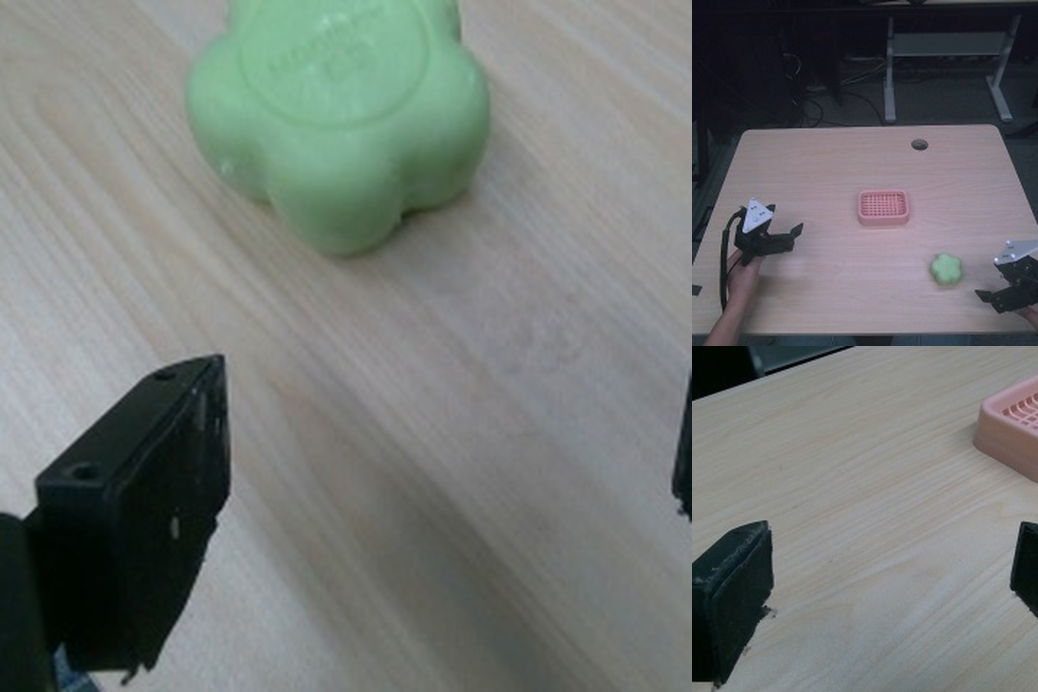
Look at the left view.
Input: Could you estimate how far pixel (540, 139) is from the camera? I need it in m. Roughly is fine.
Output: 0.16 m
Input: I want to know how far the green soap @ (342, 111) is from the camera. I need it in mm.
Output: 124 mm
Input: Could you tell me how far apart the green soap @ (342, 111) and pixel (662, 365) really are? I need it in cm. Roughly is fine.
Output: 9 cm
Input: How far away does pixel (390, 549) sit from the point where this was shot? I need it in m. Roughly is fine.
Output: 0.14 m
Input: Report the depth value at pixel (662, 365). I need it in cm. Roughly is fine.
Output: 14 cm
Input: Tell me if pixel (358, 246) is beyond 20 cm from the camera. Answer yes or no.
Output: no
